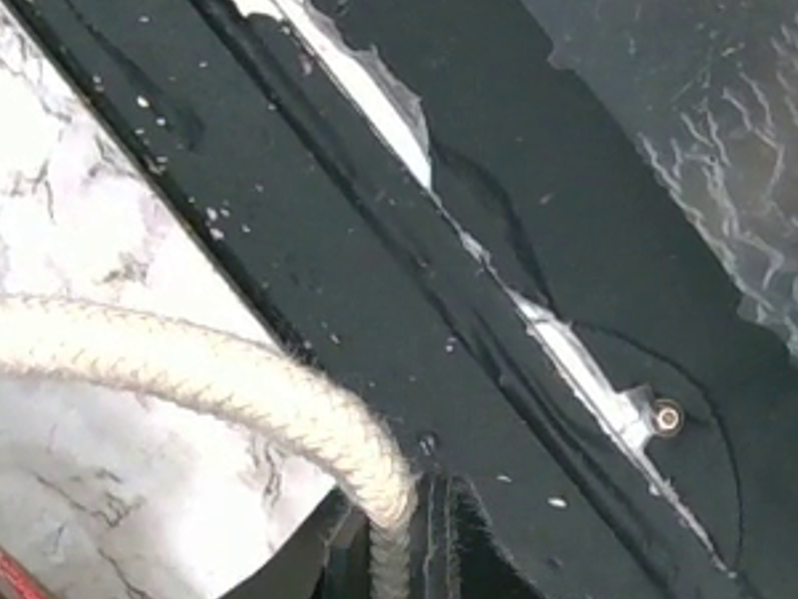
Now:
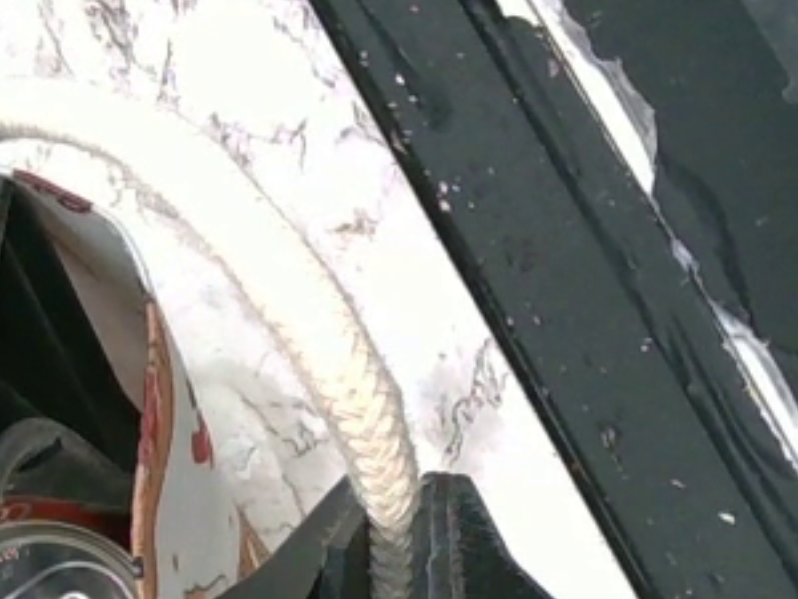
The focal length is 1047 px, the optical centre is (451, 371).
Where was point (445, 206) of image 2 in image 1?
[217, 233]
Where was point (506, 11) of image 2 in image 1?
[245, 9]
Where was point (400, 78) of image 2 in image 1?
[142, 100]
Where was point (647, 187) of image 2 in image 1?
[425, 180]
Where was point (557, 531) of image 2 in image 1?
hidden
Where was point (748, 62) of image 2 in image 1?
[509, 30]
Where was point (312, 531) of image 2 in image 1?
on the gripper
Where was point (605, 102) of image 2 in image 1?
[367, 95]
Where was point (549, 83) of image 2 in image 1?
[305, 83]
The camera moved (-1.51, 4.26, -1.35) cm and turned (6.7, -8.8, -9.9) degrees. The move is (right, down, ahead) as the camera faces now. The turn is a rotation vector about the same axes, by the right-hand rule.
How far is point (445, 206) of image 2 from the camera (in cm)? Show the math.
Match in image 1: (217, 233)
Lens distortion: small
With the camera's turn undone = (217, 233) rotated by (-6.7, 8.8, 9.9) degrees = (398, 334)
Parallax in y = 334 − 206 = 128 px
Pixels from centre = 334 − 371 = -37 px
Depth = (focal length × move down − pixels from centre × move ahead) / parallax = (1047 × 4.26 − (-37) × (-1.35)) / 128 = (4460.22 − 49.95) / 128 = 4410.27 / 128 = 34.5 cm
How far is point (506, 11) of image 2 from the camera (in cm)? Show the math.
Match in image 1: (245, 9)
Lens distortion: small
With the camera's turn undone = (245, 9) rotated by (-6.7, 8.8, 9.9) degrees = (463, 130)
Parallax in y = 130 − 11 = 119 px
Pixels from centre = 130 − 371 = -241 px
Depth = (focal length × move down − pixels from centre × move ahead) / parallax = (1047 × 4.26 − (-241) × (-1.35)) / 119 = (4460.22 − 325.35) / 119 = 4134.87 / 119 = 34.7 cm
